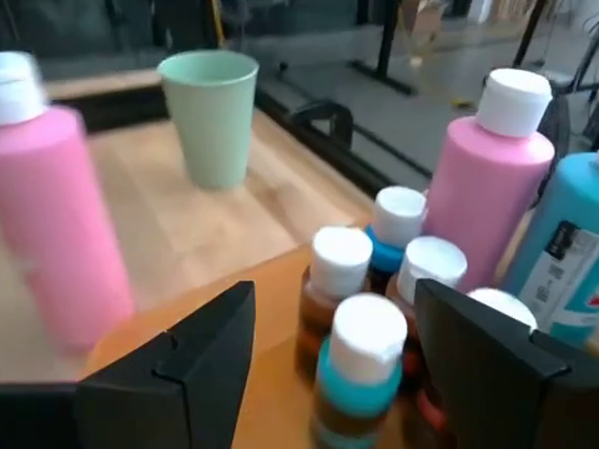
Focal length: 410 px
The pink bottle at pixel (46, 212) lies at roughly 186 millimeters from the camera.
Comparing the spot at pixel (398, 222) and the mint-green cup at pixel (211, 119), the smaller distance from the camera belongs to the spot at pixel (398, 222).
Of the two, the spot at pixel (185, 23) and the spot at pixel (443, 314), the farther is the spot at pixel (185, 23).
The Euclidean distance from the mint-green cup at pixel (211, 119) to the pink bottle at pixel (46, 212) measures 172 millimeters.
The camera is separated from the spot at pixel (437, 41) by 4154 millimeters.
In the real scene, the spot at pixel (467, 49) and the spot at pixel (185, 23) are separated by 2697 millimeters, point to point.
